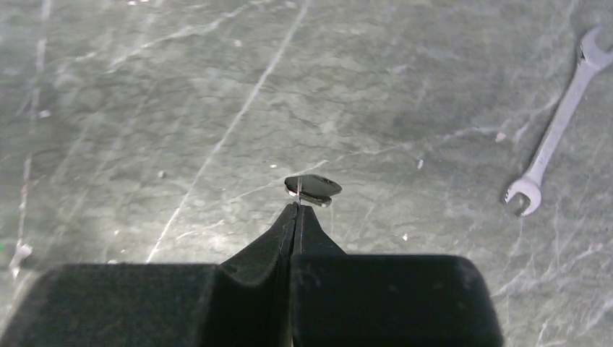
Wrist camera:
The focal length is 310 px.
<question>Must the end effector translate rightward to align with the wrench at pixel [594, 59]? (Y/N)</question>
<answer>Y</answer>
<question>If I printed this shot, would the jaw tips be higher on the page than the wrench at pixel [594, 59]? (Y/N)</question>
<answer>N</answer>
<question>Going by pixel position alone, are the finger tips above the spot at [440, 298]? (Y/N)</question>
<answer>Y</answer>
